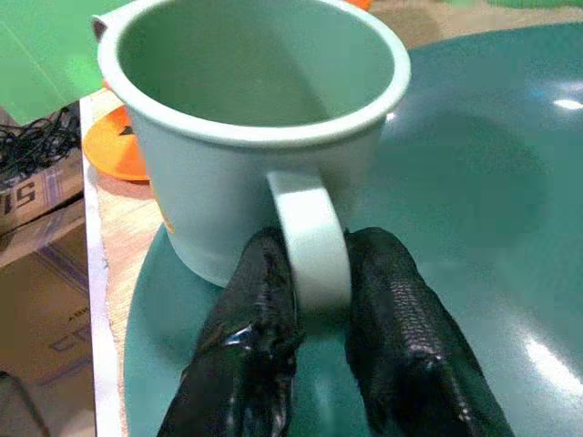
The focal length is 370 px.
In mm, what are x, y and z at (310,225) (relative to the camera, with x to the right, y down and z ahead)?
(4, 2, 75)

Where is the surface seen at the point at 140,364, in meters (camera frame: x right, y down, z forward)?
(-0.050, 0.050, 0.121)

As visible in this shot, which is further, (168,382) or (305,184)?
(168,382)

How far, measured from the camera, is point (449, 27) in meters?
0.265

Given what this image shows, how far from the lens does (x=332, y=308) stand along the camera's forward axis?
0.073 meters

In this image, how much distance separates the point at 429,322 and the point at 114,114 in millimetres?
336

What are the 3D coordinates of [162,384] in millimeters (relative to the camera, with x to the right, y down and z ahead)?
(-41, 54, 117)

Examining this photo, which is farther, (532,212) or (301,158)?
(532,212)

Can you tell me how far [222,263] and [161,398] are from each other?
4.5 centimetres

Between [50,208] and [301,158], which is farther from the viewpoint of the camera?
[50,208]

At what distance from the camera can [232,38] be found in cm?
12.5

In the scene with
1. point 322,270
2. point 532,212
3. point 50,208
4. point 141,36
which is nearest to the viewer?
point 322,270

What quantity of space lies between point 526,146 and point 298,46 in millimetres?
109

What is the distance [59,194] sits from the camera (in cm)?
77.3

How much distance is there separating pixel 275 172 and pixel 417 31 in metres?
0.256

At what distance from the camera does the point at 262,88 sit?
142mm

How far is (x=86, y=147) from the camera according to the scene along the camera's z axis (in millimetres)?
288

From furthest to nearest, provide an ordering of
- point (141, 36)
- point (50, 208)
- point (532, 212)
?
1. point (50, 208)
2. point (532, 212)
3. point (141, 36)

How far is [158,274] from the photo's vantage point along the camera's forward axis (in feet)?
0.478

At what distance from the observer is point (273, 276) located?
2.77 inches

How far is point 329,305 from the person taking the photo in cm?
7.3

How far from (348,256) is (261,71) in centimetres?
8.7
